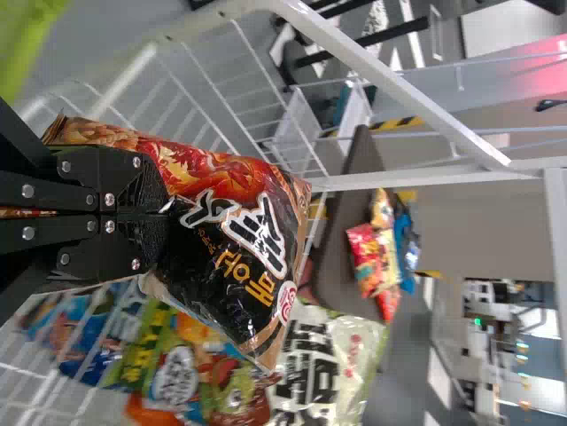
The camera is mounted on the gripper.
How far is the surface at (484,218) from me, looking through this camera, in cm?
About 171.6 cm.

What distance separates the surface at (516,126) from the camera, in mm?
About 1710 mm.

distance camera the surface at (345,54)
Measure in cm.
About 31.1 cm.

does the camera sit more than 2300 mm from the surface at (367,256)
No.

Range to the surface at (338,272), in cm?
About 113.0 cm.

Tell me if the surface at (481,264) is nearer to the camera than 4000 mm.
Yes.

